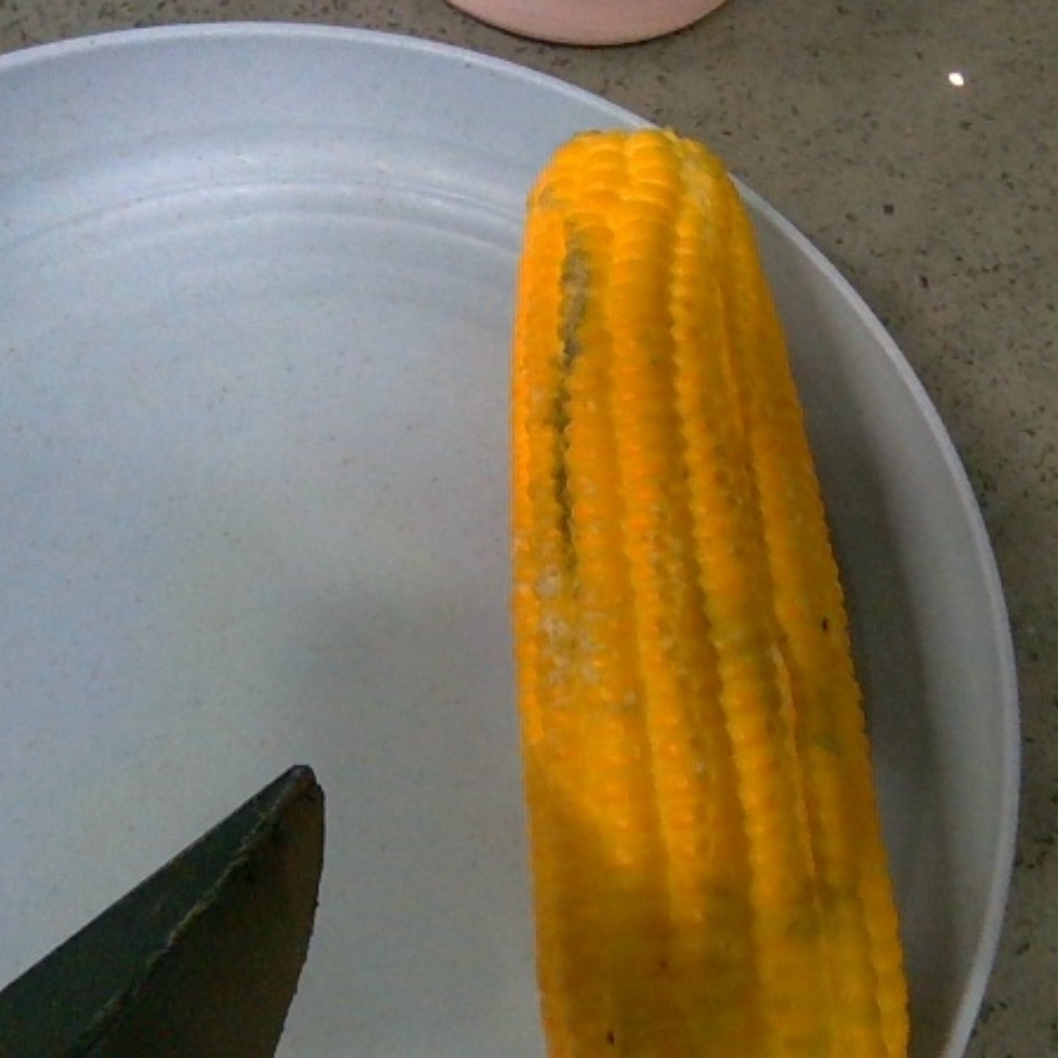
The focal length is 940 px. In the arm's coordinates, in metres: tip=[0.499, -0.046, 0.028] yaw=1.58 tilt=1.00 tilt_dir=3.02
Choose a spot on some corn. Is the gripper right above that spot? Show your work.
Corn: at (690, 664)
Going straight down, the gripper lands at: (671, 816)
Error right in the image ≈ 0.001 m
Error up in the image ≈ 0.018 m
Image right, in the arm's axes = (cos(yaw), sin(yaw)) = (cos(1.58), sin(1.58)) = (-0.009, 1.000)
Image up, in the arm's axes = (-sin(yaw), cos(yaw)) = (-1.000, -0.009)
Move = error right × image right + error up × image up = 0.001 × (-0.009, 1.000) + 0.018 × (-1.000, -0.009) = (-0.018, 0.001) m
New position = tip + move = (0.499, -0.046) + (-0.018, 0.001) = (0.481, -0.045) m
Distance to move = √((-0.018)² + 0.001²) = 0.018 m
Lined up (within 0.02 m)? 0.018 < 0.02, so yes
